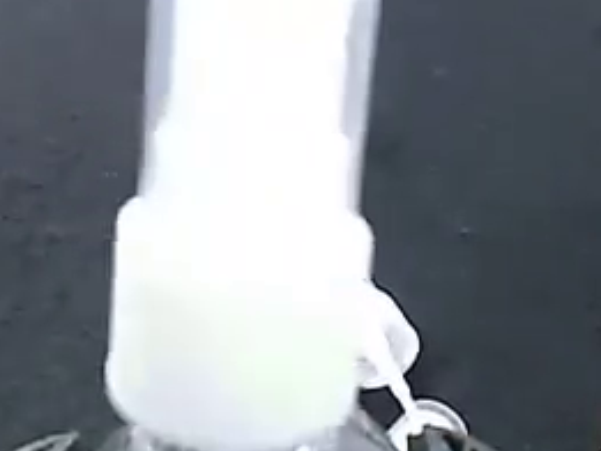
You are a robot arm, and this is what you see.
**Question:** The spot at (x=503, y=123) to the spot at (x=376, y=311), how far? Measure in m. Number only.
**Answer:** 0.09

**Question:** How much more depth does the spot at (x=503, y=123) have than the spot at (x=376, y=311)? Measure in m. Number only.
**Answer:** 0.05

**Question:** What is the depth value of the spot at (x=3, y=249)? Measure in m. Number only.
**Answer:** 0.31

**Question:** what's the real distance the spot at (x=3, y=249) to the spot at (x=109, y=143)
Measure in m. Number only.
**Answer:** 0.05

**Question:** distance camera the spot at (x=599, y=187)
Measure in m. Number only.
**Answer:** 0.31

**Question:** How far into the scene is the spot at (x=109, y=143), counting from the camera? Measure in m. Number only.
**Answer:** 0.34

**Question:** Please estimate how far the spot at (x=67, y=199) lies from the spot at (x=28, y=120). Measure in m. Number only.
**Answer:** 0.04

**Question:** Distance of the spot at (x=28, y=120) from the lens? Measure in m. Number only.
**Answer:** 0.35

